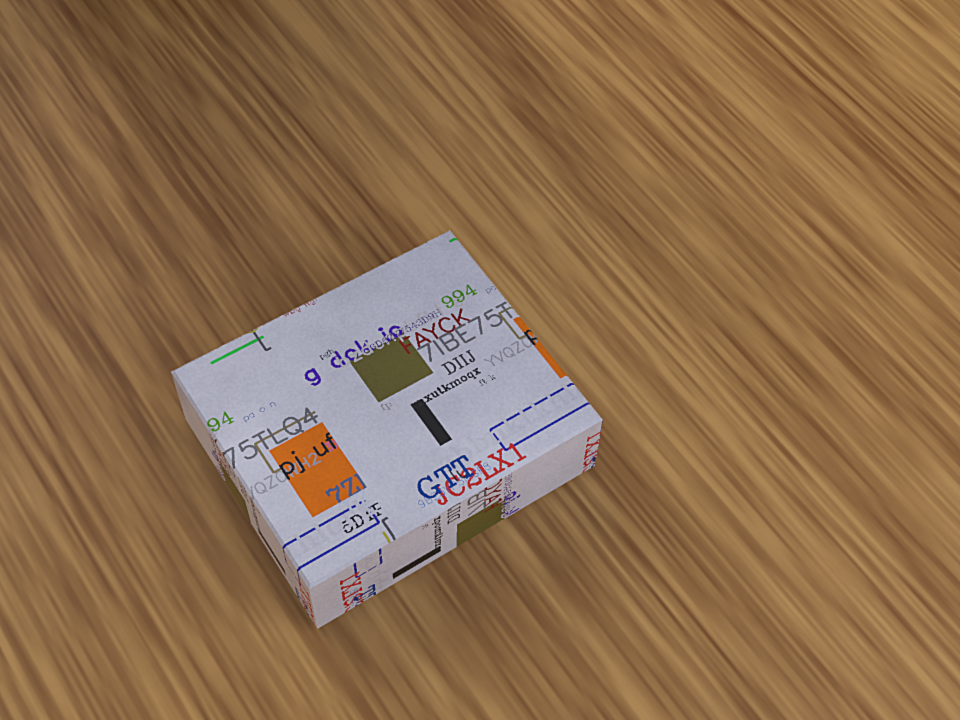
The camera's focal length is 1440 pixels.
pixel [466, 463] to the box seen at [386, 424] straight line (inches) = 0.9
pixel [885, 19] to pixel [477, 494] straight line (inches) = 9.3
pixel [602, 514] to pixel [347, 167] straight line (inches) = 5.5
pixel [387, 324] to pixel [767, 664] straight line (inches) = 5.1
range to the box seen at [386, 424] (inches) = 14.3
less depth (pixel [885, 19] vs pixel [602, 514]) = pixel [602, 514]
